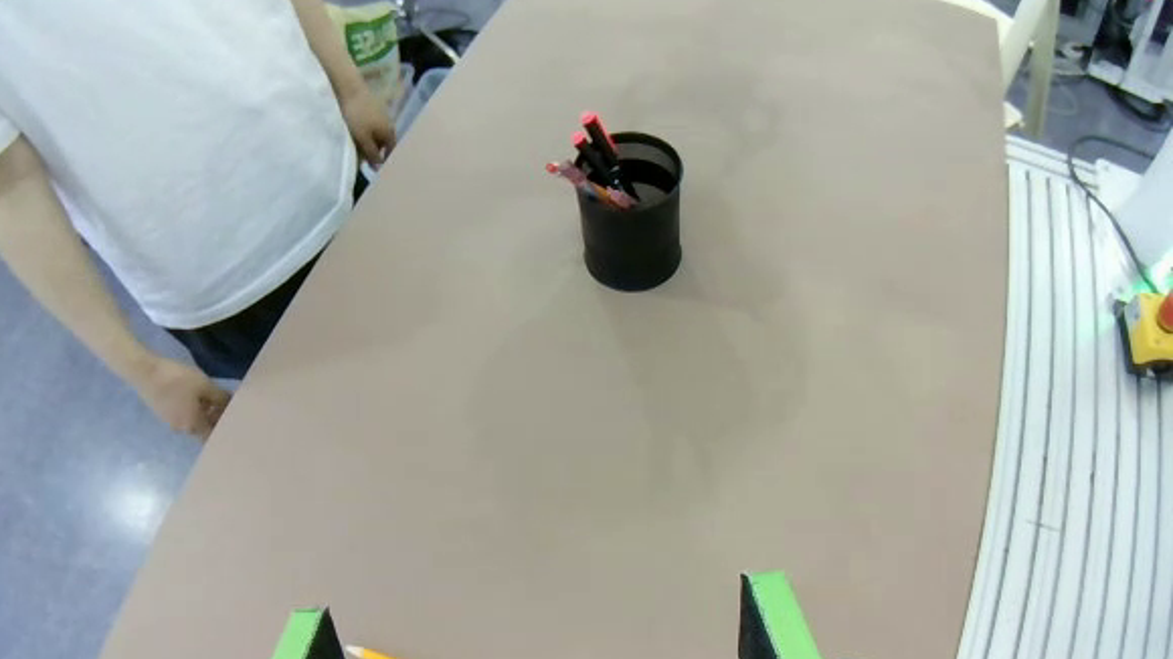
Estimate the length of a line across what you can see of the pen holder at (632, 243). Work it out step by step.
Actual size ≈ 12.7 cm
Edges: (627, 290), (631, 132)
Size in the image = √((631 − 627)² + (290 − 132)²) = 158 px
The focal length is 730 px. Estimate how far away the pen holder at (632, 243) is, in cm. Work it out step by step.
Distance from the camera = focal length × actual size ÷ size in the image = 730 × 12.7 ÷ 158 = 58.7 cm
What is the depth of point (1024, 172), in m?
0.748
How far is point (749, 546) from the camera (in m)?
0.482
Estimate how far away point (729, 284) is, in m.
0.582
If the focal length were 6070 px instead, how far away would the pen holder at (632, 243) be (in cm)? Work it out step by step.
Distance from the camera = focal length × actual size ÷ size in the image = 6070 × 12.7 ÷ 158 = 487.9 cm
